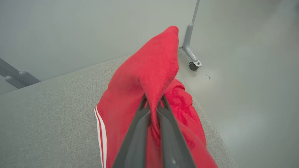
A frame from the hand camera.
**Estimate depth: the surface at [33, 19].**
Around 41.0 centimetres.

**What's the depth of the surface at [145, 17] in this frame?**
Around 56.4 centimetres.

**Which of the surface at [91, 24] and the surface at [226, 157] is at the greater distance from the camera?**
The surface at [91, 24].

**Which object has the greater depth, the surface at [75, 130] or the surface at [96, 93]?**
The surface at [96, 93].

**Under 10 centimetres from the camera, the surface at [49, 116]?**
No.

